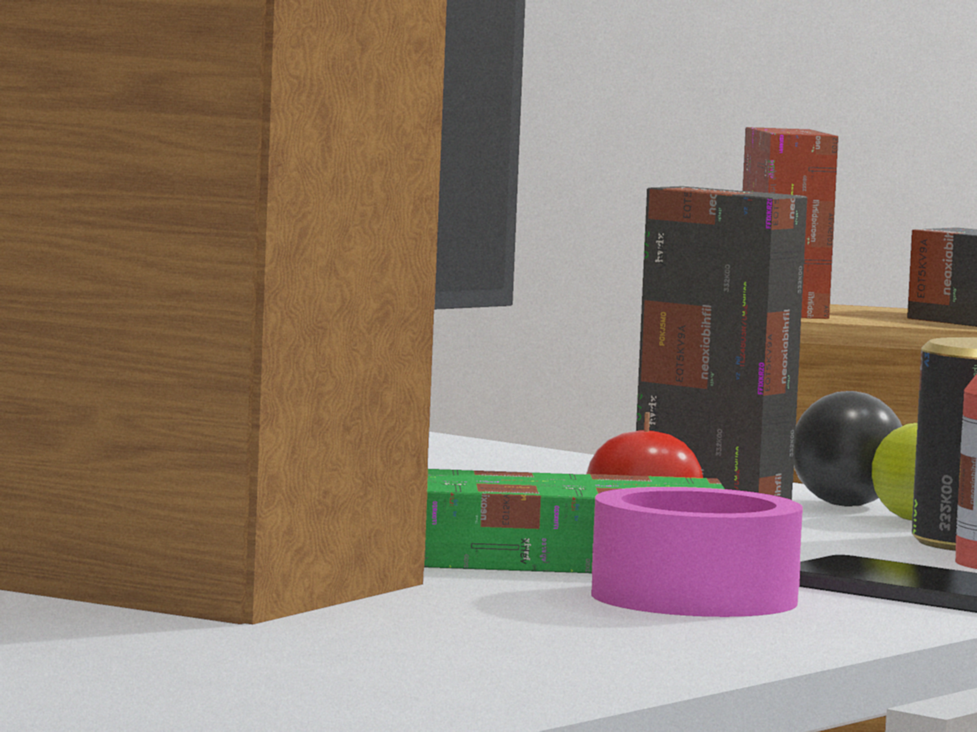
Operator: Is the spot at (243, 62) more than 3 m from where the picture was taken? Answer yes or no.
Robot: no
Operator: Which is closer: the box near (724, 330), the spot at (805, 339)?
Robot: the box near (724, 330)
Operator: Which has the lower depth value, the spot at (636, 368) or the ball near (842, 446)?
Robot: It looks like the ball near (842, 446) is nearer.
Operator: closer to camera: the spot at (637, 569) or the spot at (536, 449)?
Robot: The spot at (637, 569) is nearer the lens.
Operator: Quick one: depth of the spot at (721, 137)? Roughly is fine.
Robot: Estimated at 4.6 m.
Operator: how far away is the spot at (7, 502) from the camera in this shot
Roughly is fine.
Robot: 1.8 m from the camera.
Operator: From the spot at (243, 62), how far is the box near (724, 330)? Roughly is fine.
Robot: About 0.5 m.
